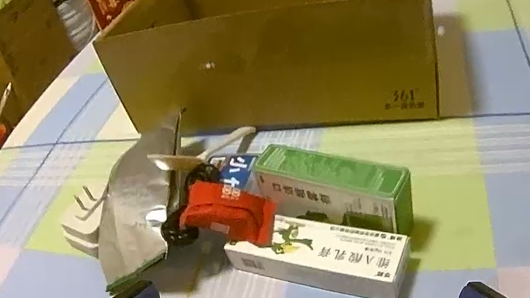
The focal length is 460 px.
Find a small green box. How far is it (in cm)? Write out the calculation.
Position in the image: (309, 184)
Edges: (255, 176), (411, 202)
Size in the image = sqrt((411 - 255)^2 + (202 - 176)^2) = 158 px
Physical size ≈ 11.6 cm
Distance = focal length * physical size / size in the image = 460 * 11.6 / 158 = 33.8 cm
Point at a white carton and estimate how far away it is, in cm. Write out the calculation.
Position in the image: (339, 259)
Edges: (310, 285), (322, 222)
Size in the image = sqrt((322 - 310)^2 + (285 - 222)^2) = 64 px
Physical size ≈ 4.4 cm
Distance = focal length * physical size / size in the image = 460 * 4.4 / 64 = 31.6 cm
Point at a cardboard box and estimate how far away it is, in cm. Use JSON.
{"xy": [309, 33], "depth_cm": 37.7}
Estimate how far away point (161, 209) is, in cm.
33.8
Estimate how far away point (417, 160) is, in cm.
38.9
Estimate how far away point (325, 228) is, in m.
0.318
